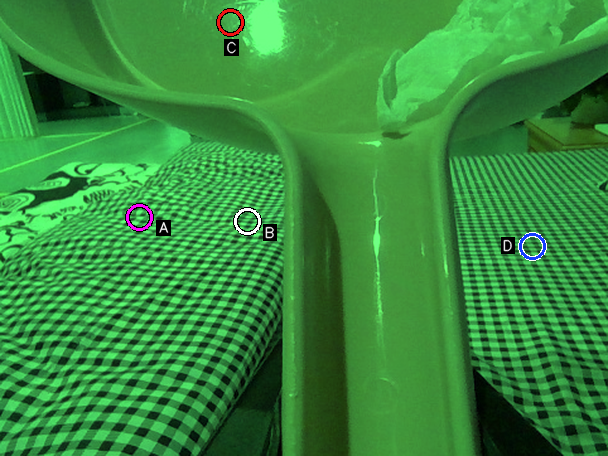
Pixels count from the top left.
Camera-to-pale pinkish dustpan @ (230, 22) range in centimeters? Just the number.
18
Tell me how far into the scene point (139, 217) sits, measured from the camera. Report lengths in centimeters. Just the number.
96
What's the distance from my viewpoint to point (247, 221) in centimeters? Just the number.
95
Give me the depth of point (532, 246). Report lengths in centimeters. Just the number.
92
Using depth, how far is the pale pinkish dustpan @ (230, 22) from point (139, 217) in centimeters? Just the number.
83
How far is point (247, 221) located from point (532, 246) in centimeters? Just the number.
53
